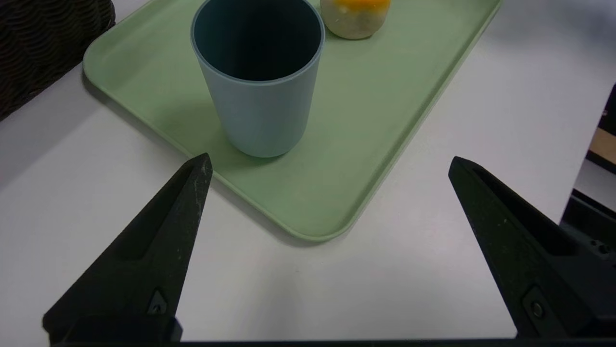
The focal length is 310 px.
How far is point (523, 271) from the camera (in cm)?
8.1
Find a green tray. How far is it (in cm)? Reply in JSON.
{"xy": [386, 73], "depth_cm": 29.6}
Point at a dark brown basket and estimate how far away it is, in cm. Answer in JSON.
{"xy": [50, 28], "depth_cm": 22.6}
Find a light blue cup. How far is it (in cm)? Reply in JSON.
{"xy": [257, 37], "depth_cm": 21.2}
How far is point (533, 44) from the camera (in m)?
0.330
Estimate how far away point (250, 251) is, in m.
0.227
